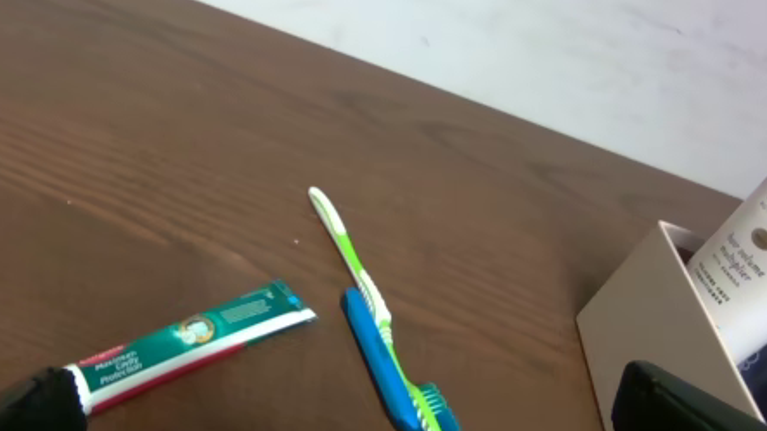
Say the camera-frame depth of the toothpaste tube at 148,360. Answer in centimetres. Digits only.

23.9

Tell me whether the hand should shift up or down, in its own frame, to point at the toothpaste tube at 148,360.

down

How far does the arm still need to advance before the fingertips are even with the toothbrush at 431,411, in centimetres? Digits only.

12.9

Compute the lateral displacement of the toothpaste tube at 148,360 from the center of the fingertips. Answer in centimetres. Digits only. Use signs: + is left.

8.0

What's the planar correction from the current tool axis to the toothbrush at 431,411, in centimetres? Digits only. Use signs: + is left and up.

(-4.7, -14.3)

